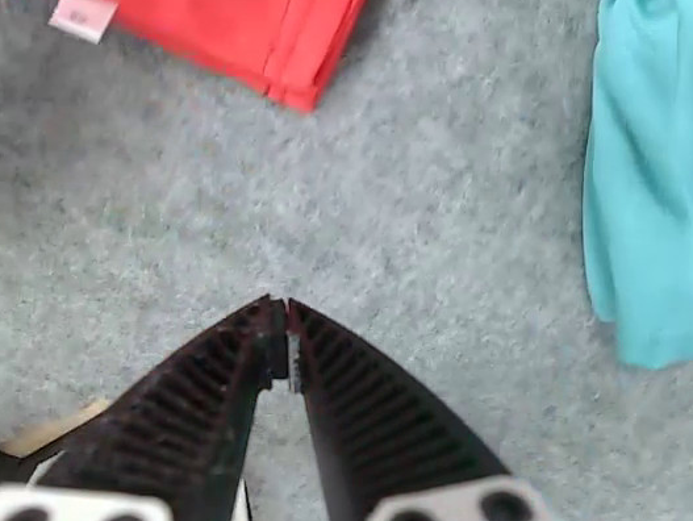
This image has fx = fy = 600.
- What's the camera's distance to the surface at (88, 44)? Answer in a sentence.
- The depth is 8.1 inches.
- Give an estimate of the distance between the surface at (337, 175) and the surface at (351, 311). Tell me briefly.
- roughly 2.4 inches
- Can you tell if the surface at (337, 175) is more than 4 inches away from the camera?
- yes
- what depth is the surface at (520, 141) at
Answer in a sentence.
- Its depth is about 9.0 inches.
